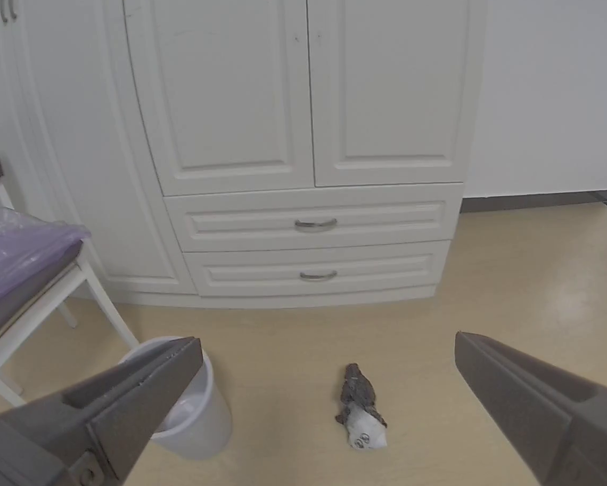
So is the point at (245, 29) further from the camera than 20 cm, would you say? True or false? True.
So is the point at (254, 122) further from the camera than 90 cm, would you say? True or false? False.
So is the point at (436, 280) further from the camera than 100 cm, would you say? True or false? False.
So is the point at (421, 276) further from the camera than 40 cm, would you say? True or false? True.
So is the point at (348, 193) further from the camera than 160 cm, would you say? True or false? False.
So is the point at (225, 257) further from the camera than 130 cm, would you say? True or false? False.
